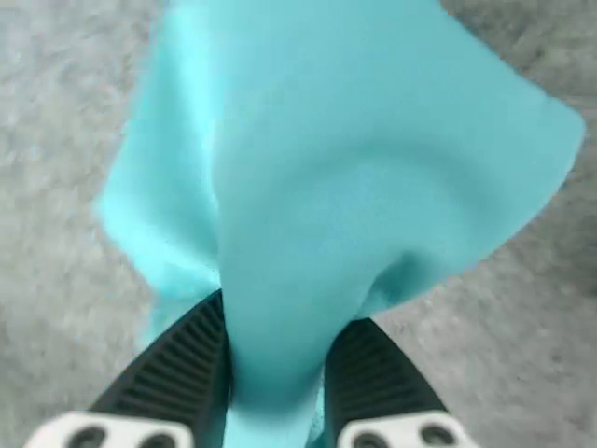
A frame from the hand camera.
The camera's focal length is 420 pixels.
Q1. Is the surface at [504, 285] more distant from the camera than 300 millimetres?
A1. No

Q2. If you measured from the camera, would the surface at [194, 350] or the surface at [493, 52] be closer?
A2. The surface at [194, 350], by the look of it.

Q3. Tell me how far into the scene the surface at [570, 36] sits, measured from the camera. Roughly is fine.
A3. 150 millimetres, roughly.

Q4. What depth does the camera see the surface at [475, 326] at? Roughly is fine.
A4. 201 millimetres or so.

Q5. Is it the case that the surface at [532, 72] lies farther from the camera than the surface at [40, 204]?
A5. No

